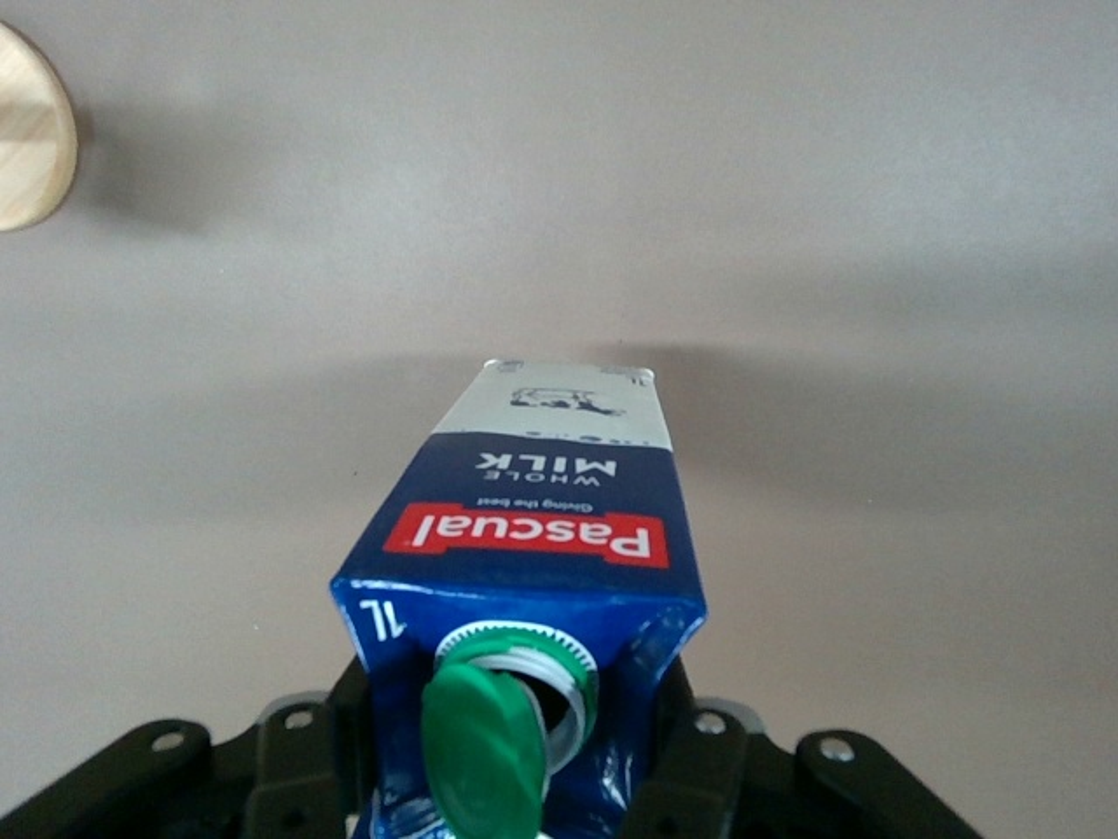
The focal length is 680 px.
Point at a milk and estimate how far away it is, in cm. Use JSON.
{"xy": [535, 523], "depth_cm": 14.8}
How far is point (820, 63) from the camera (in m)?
0.391
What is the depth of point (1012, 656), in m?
0.478
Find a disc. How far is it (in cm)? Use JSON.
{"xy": [28, 131], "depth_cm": 42.7}
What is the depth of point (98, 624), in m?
0.531
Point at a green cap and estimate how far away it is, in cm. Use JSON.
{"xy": [483, 750], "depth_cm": 11.4}
